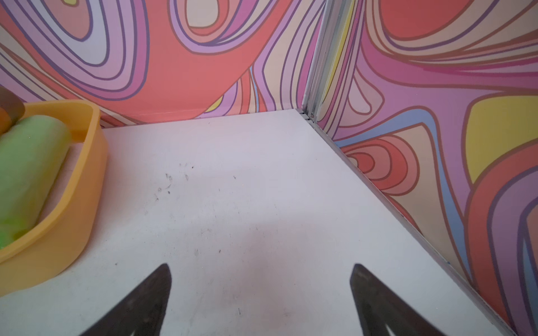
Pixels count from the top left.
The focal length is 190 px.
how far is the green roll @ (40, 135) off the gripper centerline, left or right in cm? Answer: left by 23.4
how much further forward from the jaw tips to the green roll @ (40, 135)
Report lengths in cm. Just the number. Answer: 12.8
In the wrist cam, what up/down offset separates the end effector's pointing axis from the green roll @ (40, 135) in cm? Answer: up by 2.7
